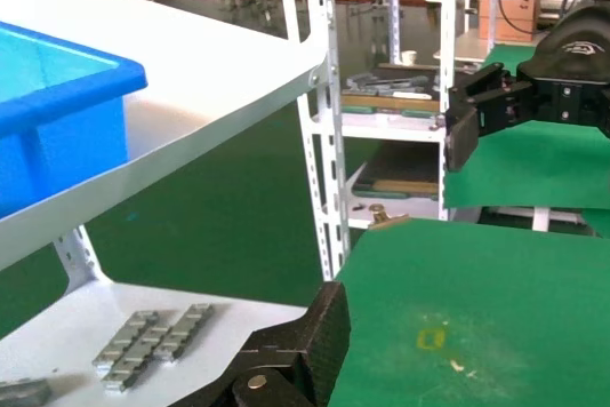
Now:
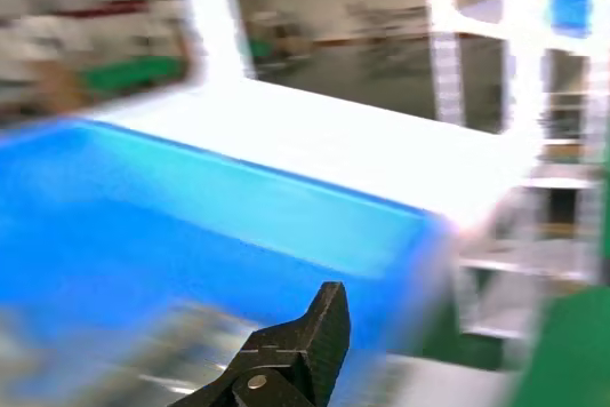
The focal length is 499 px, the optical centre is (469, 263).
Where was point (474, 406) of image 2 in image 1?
hidden
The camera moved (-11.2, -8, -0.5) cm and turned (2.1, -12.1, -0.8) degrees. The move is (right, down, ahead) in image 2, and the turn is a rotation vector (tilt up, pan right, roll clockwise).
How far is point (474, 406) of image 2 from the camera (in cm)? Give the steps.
In image 1: hidden, so can't triangulate
Depth by eye ≈ 78.6 cm
